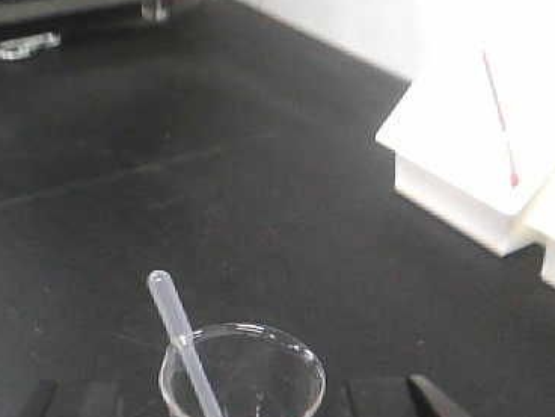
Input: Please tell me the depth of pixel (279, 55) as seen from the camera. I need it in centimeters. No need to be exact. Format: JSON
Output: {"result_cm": 100}
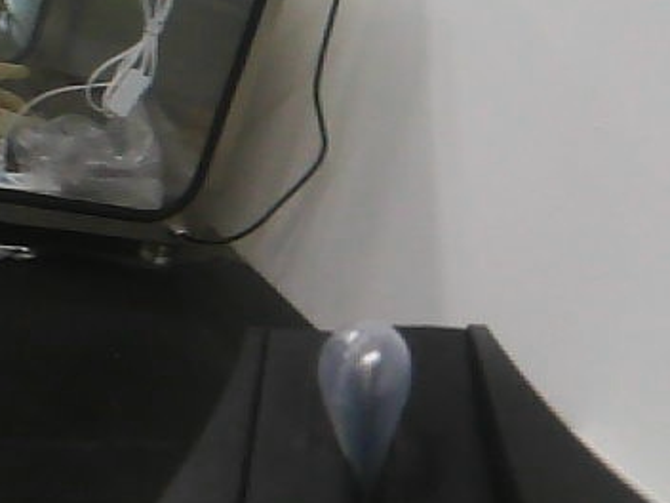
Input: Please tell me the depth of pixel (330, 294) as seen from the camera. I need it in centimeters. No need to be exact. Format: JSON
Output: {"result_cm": 117}
